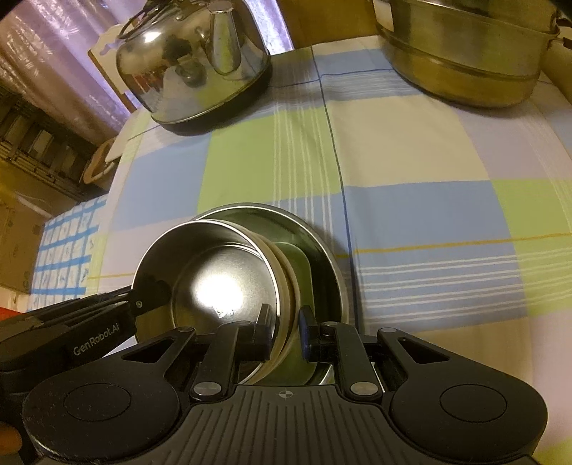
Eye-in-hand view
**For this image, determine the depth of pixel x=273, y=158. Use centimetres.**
32 centimeters

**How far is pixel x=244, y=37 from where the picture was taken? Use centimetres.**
28 centimeters

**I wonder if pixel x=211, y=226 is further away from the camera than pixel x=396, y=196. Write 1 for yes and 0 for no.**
0

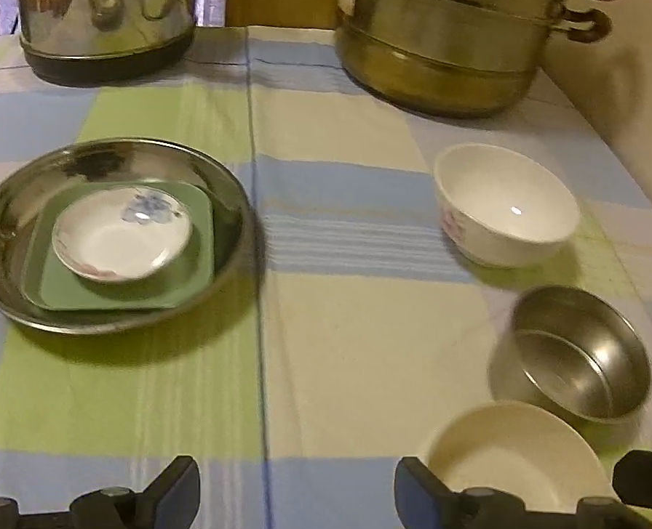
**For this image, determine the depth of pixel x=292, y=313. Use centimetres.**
38 centimeters

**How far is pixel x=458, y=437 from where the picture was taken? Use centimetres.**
29 centimeters

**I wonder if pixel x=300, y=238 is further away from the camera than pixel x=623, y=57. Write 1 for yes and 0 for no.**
0

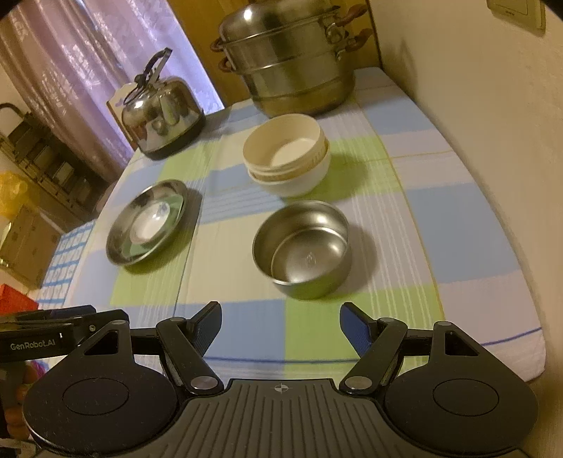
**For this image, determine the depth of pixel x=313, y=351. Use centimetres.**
26 centimeters

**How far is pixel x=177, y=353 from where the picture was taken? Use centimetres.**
7 centimeters

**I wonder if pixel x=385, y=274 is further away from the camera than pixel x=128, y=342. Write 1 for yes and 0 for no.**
1

